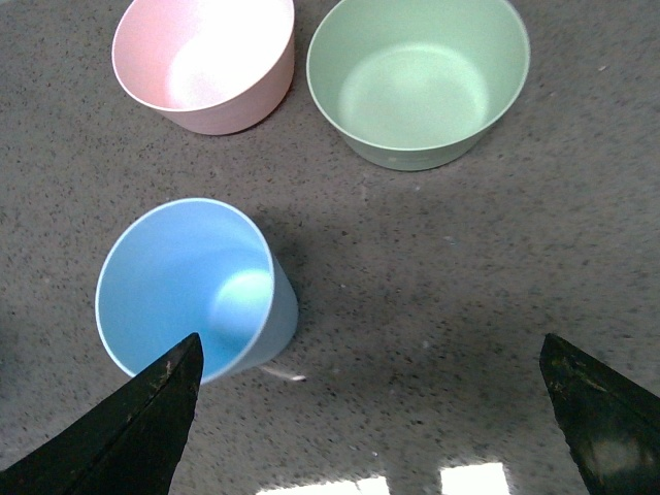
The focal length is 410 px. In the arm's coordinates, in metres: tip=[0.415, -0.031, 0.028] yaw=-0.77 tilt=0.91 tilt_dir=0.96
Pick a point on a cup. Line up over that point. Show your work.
Cup: pixel (193, 267)
Going straight down, the gripper lands at: (391, 379)
Error right in the image ≈ -0.097 m
Error up in the image ≈ 0.053 m
Image right, in the arm's axes = (cos(yaw), sin(yaw)) = (cos(-0.77), sin(-0.77)) = (0.718, -0.696)
Image up, in the arm's axes = (-sin(yaw), cos(yaw)) = (0.696, 0.718)
Move = error right · image right + error up · image up = -0.097 · (0.718, -0.696) + 0.053 · (0.696, 0.718) = (-0.033, 0.106) m
New position = tip + move = (0.415, -0.031) + (-0.033, 0.106) = (0.382, 0.075) m
Length of the move = √((-0.033)² + 0.106²) = 0.111 m
Lined up before moving (within 0.02 m)? 0.111 ≥ 0.02, so no
